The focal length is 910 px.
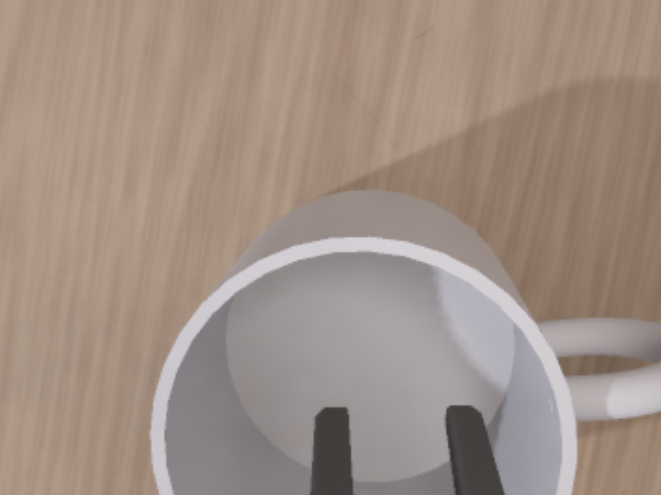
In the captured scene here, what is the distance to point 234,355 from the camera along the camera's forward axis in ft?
0.879

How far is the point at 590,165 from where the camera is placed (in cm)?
25.5

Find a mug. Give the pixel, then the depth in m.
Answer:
(396, 396), 0.267 m

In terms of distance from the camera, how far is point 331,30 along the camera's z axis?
25.2 centimetres

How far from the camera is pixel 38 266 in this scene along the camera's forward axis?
0.271m

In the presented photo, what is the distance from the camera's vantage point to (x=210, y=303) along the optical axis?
0.190 meters

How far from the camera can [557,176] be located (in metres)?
0.256
